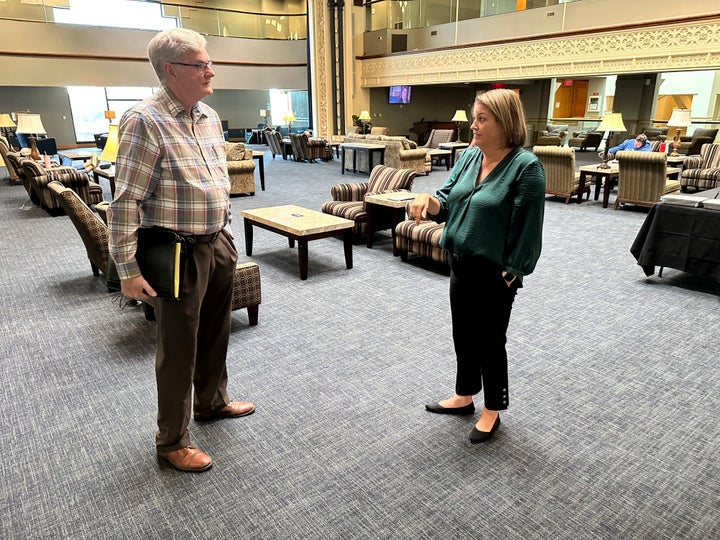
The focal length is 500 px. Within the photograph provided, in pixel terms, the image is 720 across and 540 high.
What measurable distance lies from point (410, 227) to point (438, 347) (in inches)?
73.5

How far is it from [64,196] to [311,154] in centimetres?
1033

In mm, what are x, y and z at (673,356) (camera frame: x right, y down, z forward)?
(1882, 519, 2992)

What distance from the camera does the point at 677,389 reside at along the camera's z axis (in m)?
2.64

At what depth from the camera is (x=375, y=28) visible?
16516 mm

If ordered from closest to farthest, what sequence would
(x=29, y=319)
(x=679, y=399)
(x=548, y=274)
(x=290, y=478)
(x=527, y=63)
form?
(x=290, y=478) < (x=679, y=399) < (x=29, y=319) < (x=548, y=274) < (x=527, y=63)

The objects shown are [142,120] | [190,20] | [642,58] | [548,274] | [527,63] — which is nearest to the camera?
[142,120]

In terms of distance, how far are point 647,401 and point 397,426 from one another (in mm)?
1302

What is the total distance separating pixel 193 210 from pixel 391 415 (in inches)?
53.5

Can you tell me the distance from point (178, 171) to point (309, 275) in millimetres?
2852

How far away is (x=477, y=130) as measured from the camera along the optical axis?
1.89 metres

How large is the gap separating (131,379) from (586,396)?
246cm

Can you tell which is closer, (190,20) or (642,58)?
(642,58)

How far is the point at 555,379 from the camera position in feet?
9.04

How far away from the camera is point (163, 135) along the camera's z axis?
1.71 m

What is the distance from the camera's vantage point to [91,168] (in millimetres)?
7051

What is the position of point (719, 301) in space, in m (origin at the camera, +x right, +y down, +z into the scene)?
(2.77, 0.24, 3.84)

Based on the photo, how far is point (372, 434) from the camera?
2301 mm

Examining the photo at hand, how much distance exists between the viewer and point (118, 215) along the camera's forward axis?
1685 millimetres

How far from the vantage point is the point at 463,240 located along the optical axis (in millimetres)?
1949

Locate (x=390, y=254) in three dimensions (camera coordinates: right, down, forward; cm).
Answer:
(32, -16, 524)

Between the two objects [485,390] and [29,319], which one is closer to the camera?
[485,390]

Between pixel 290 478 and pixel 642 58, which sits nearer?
pixel 290 478
